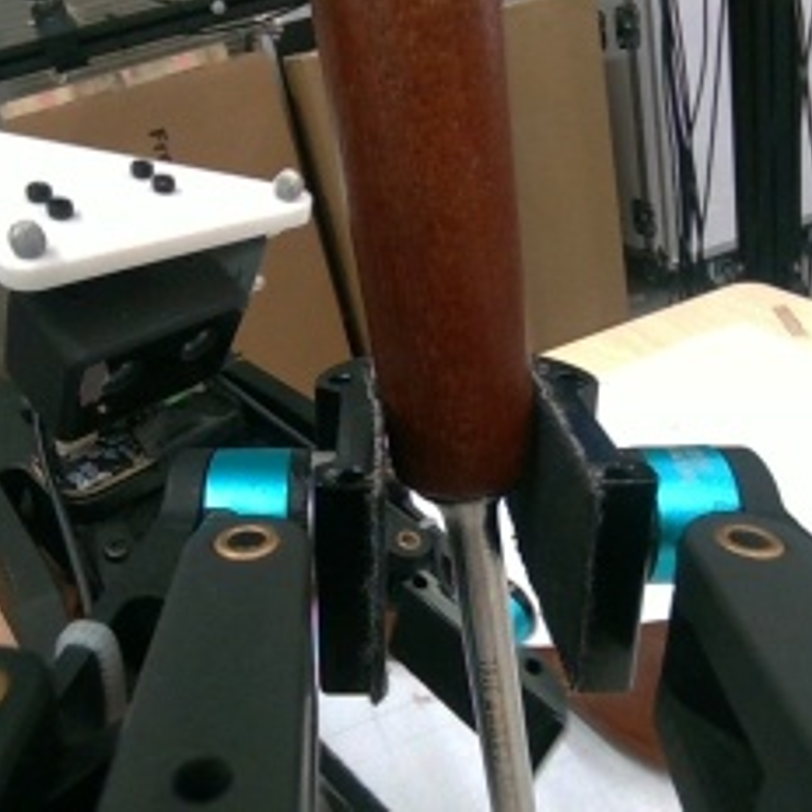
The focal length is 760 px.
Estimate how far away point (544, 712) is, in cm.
14.7
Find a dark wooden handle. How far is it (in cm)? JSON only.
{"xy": [411, 33], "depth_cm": 7.8}
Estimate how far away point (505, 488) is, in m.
0.10
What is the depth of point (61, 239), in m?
0.13
